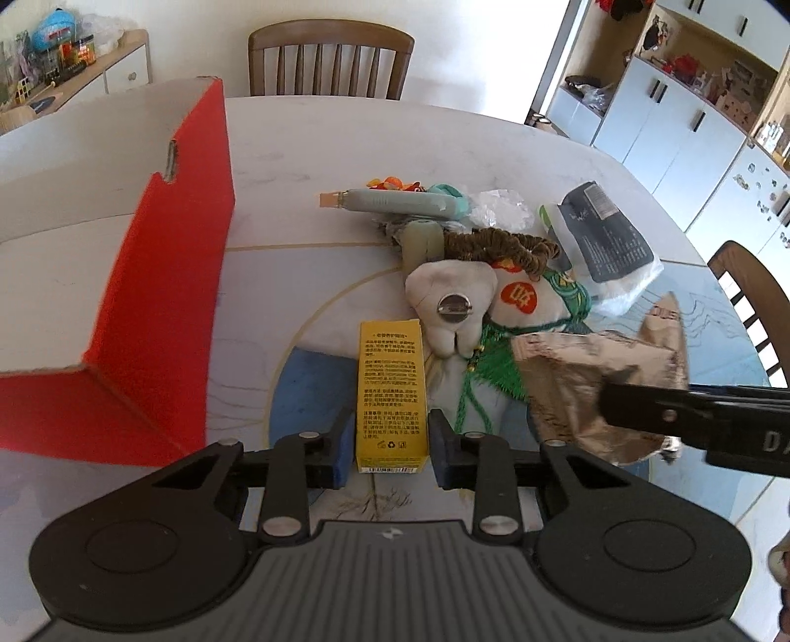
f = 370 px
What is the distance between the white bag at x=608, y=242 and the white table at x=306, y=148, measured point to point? 11.5in
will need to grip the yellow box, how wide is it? 1.2in
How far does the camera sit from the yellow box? 6.2in
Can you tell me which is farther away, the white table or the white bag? the white table
